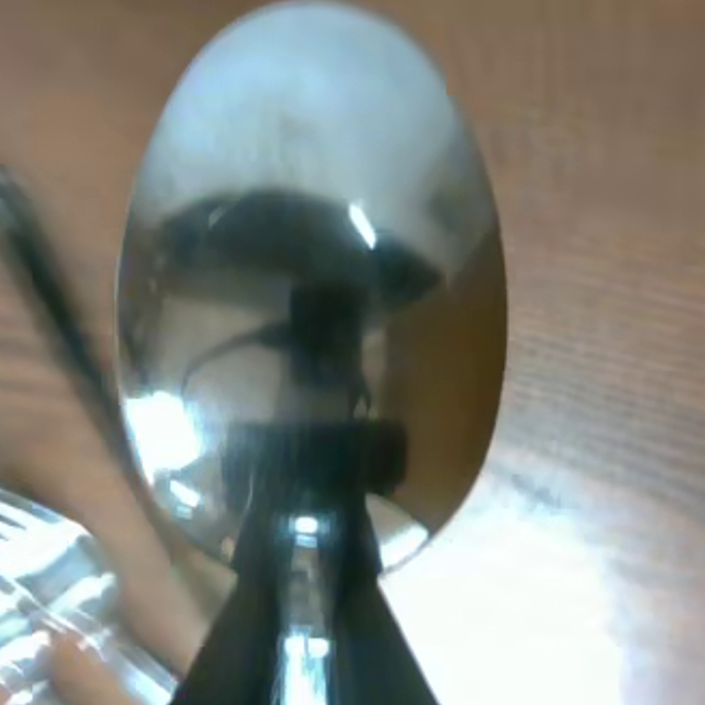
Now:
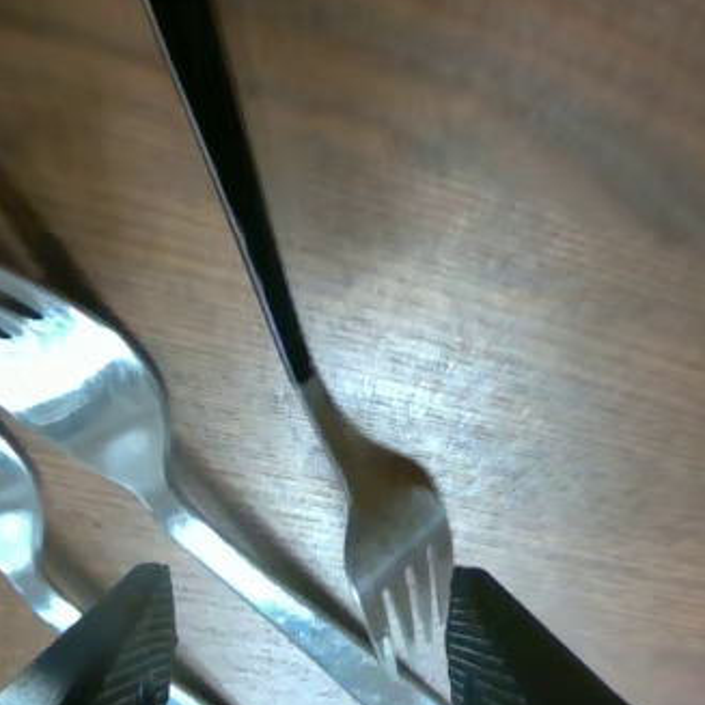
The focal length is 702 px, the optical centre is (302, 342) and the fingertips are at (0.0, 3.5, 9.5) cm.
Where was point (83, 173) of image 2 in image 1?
[51, 454]
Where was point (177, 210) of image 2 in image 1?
[98, 468]
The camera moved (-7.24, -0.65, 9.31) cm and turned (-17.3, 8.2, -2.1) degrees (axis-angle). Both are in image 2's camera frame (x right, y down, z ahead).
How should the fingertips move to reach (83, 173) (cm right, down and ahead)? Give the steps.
Same point in image 1: (51, 454)
Lens distortion: small
With the camera's turn undone = (51, 454) rotated by (17.3, -8.2, 2.1) degrees = (-70, 229)
Parallax in x = -70 − 83 = -153 px
Pixels from centre = -70 − 302 = -372 px
Depth = (focal length × move right − pixels from centre × move ahead) ÷ parallax = (702 × (-7.24) − (-372) × 9.31) ÷ (-153) = (-5082.48 − (-3463.32)) ÷ (-153) = -1619.16 ÷ (-153) = 10.6 cm
Right of the camera = (x − centre x) × depth ÷ focal length = (83 − 302) × 10.6 ÷ 702 = -3.3 cm
Down from the camera = (y − centre y) × depth ÷ focal length = (173 − 342) × 10.6 ÷ 702 = -2.6 cm
From the fingertips = (right, down, depth) − fingertips = (-3.3, -2.6, 10.6) − (0.0, 3.5, 9.5) = (-3.3, -6.1, 1.1) cm
If I closed now, would that point be between the fingertips? no
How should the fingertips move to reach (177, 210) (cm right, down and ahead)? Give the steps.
Same point in image 1: (98, 468)
Lens distortion: small
With the camera's turn undone = (98, 468) rotated by (17.3, -8.2, 2.1) degrees = (-16, 245)
Parallax in x = -16 − 177 = -193 px
Pixels from centre = -16 − 302 = -318 px
Depth = (focal length × move right − pixels from centre × move ahead) ÷ parallax = (702 × (-7.24) − (-318) × 9.31) ÷ (-193) = (-5082.48 − (-2960.58)) ÷ (-193) = -2121.9 ÷ (-193) = 11.0 cm
Right of the camera = (x − centre x) × depth ÷ focal length = (177 − 302) × 11.0 ÷ 702 = -2.0 cm
Down from the camera = (y − centre y) × depth ÷ focal length = (210 − 342) × 11.0 ÷ 702 = -2.1 cm
From the fingertips = (right, down, depth) − fingertips = (-2.0, -2.1, 11.0) − (0.0, 3.5, 9.5) = (-2.0, -5.6, 1.5) cm
If I closed now, would that point be between the fingertips? no
